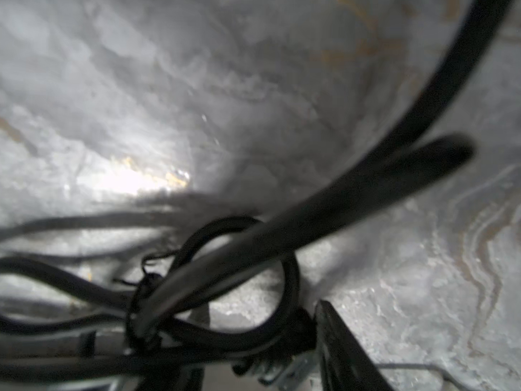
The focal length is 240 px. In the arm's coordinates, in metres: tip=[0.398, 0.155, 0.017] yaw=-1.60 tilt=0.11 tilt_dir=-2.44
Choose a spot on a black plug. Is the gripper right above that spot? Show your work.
Black plug: pixel (277, 364)
Going straight down, the gripper lands at: (264, 298)
Offset right in the image ≈ 0.004 m
Offset up in the image ≈ -0.010 m
Image right, in the arm's axes = (cos(yaw), sin(yaw)) = (cos(-1.60), sin(-1.60)) = (-0.029, -1.000)
Image up, in the arm's axes = (-sin(yaw), cos(yaw)) = (1.000, -0.029)
Move = offset right × image right + offset up × image up = 0.004 × (-0.029, -1.000) + (-0.010) × (1.000, -0.029) = (-0.010, -0.004) m
New position = tip + move = (0.398, 0.155) + (-0.010, -0.004) = (0.388, 0.151) m
Length of the move = √((-0.010)² + (-0.004)²) = 0.011 m
Lined up (within 0.02 m)? 0.011 < 0.02, so yes
